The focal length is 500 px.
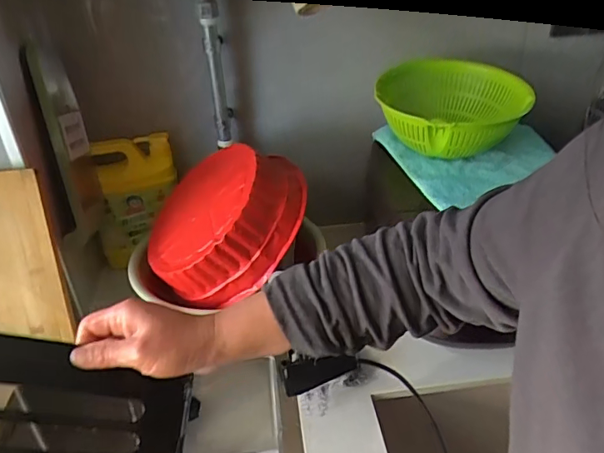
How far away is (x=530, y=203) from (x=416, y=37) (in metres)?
0.705

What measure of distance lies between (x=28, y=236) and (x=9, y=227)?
2.3 cm

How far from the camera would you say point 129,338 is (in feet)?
1.325

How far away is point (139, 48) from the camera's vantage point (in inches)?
22.37

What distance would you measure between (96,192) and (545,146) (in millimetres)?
673

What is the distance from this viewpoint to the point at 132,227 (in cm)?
80.7

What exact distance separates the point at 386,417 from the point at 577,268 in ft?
2.033

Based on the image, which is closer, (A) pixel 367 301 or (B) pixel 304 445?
(A) pixel 367 301

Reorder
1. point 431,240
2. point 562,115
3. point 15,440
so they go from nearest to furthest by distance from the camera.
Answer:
1. point 431,240
2. point 15,440
3. point 562,115

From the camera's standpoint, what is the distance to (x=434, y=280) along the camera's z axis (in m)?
0.405

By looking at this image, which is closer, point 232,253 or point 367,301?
point 367,301

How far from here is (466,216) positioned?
1.254 feet

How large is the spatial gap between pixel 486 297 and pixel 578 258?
11.4 cm

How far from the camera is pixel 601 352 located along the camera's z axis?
24.3cm

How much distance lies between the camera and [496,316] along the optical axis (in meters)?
0.379

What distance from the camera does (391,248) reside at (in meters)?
0.429

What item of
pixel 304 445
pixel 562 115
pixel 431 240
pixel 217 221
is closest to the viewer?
pixel 431 240

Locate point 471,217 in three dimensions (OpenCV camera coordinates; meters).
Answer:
(0.128, -0.007, 0.376)

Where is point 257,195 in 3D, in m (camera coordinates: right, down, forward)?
(-0.056, -0.039, 0.623)

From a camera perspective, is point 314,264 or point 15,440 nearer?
point 314,264

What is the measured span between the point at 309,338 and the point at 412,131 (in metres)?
0.355

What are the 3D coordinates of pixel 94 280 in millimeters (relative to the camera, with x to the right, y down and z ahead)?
(-347, 90, 831)

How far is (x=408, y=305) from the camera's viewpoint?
1.414 ft
